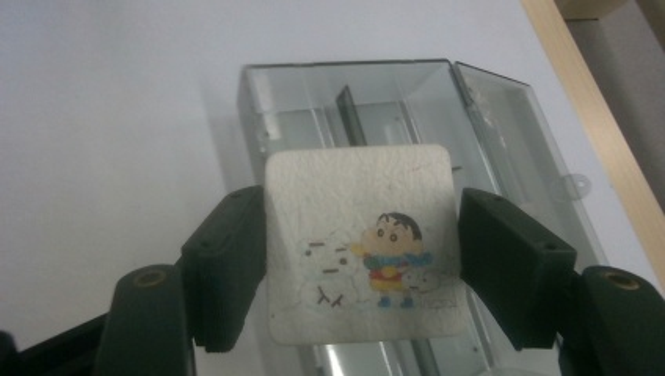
the point at column 218, row 33 vs the point at column 138, row 328 depth delta: 15.8 centimetres
distance the point at column 93, row 282 to the point at column 218, row 33: 15.4 centimetres
which farther the point at column 93, row 282 vs the point at column 612, row 157: The point at column 612, row 157
the point at column 469, row 207 distance from lens: 8.9 centimetres
the point at column 581, row 38 vs the point at column 494, row 68 nearer: The point at column 494, row 68
est. distance the point at column 138, row 328 to the point at column 494, row 68: 31.6 centimetres
